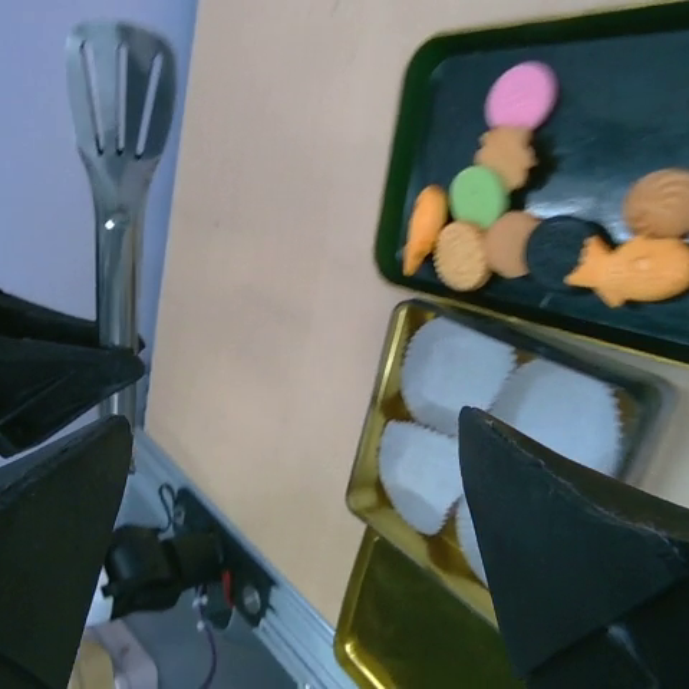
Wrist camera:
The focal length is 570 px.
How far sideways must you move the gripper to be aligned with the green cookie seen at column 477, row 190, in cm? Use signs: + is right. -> +11.6
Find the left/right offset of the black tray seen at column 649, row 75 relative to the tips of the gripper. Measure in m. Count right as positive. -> +0.194
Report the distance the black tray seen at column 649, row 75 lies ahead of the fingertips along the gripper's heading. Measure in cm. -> 23.5
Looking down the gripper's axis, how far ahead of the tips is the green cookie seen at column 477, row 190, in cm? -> 24.1
